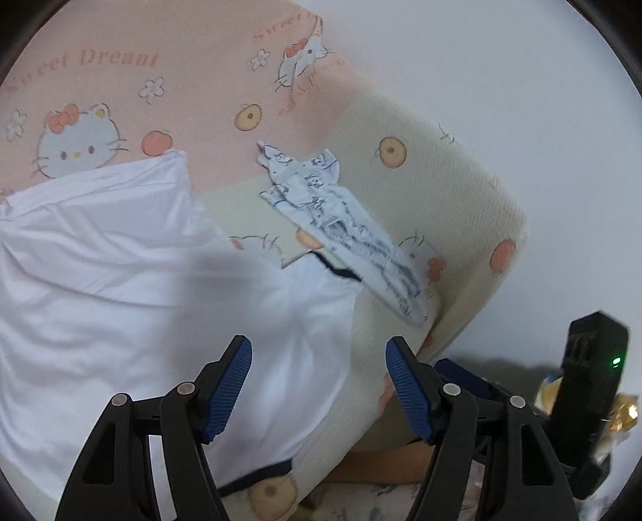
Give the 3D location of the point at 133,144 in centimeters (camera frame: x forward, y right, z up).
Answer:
(31.7, -34.2, 24.0)

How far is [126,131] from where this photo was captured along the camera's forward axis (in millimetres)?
297

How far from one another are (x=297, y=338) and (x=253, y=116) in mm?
495

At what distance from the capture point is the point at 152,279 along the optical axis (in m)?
0.203

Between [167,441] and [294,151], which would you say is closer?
[167,441]

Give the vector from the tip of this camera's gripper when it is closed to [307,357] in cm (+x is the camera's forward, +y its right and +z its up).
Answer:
(8.7, -0.9, -4.2)

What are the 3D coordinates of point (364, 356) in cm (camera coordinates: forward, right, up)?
(24.2, 4.8, -8.5)

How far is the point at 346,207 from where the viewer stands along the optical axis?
0.394 m

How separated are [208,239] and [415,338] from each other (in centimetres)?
27.2

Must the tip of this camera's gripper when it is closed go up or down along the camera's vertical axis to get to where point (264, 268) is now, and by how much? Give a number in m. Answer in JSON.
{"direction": "up", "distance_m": 0.040}

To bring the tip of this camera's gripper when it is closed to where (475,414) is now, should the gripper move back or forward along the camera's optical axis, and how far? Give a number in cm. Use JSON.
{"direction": "back", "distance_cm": 7.2}

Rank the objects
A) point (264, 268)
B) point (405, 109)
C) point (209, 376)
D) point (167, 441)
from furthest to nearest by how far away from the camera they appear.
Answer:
point (405, 109) > point (264, 268) > point (209, 376) > point (167, 441)

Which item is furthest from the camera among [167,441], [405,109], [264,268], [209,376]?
[405,109]

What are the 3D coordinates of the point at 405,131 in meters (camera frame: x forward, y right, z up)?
(0.378, 0.160, 0.260)

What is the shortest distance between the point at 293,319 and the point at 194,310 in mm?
95

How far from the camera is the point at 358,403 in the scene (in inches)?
8.09

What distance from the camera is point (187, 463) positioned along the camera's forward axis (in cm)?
4.6

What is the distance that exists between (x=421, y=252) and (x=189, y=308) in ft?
1.179

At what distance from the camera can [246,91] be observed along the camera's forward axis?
431mm

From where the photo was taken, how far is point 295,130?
1.608 feet

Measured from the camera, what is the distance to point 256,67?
1.342 feet

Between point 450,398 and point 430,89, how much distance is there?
50.7 cm

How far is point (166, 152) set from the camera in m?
0.318

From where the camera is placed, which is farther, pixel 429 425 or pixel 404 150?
pixel 404 150

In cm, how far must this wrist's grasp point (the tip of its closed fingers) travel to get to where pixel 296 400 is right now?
9.4

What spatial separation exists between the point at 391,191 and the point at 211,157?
0.345 meters

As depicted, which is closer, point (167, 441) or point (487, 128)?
point (167, 441)
